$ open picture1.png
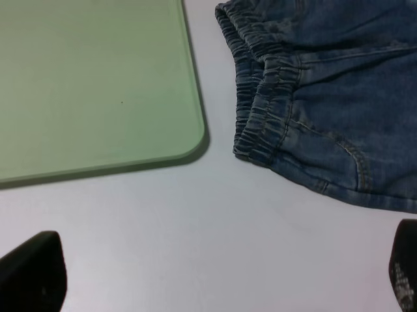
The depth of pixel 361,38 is eighteen inches.
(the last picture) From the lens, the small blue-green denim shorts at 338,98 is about sixteen inches away.
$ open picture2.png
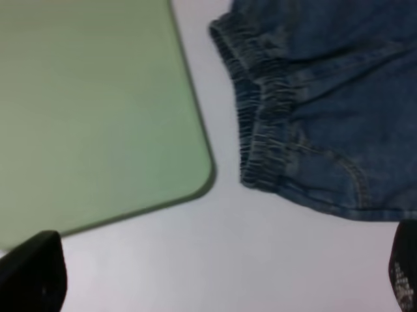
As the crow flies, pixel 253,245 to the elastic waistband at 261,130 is five inches.
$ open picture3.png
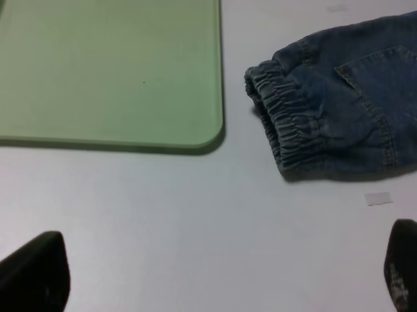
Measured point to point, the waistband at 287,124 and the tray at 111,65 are eight inches apart.
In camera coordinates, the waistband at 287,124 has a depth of fifteen inches.
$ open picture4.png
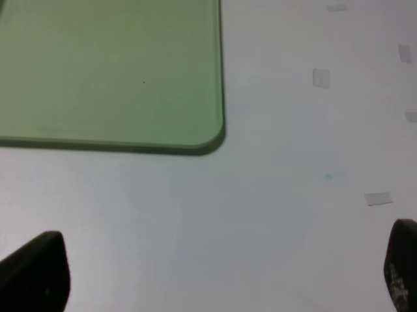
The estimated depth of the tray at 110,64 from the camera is seventeen inches.
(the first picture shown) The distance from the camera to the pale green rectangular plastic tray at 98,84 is eighteen inches.
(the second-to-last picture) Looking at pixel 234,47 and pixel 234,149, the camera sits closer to pixel 234,149.
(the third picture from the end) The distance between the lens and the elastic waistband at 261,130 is seventeen inches.
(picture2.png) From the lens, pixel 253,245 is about sixteen inches away.
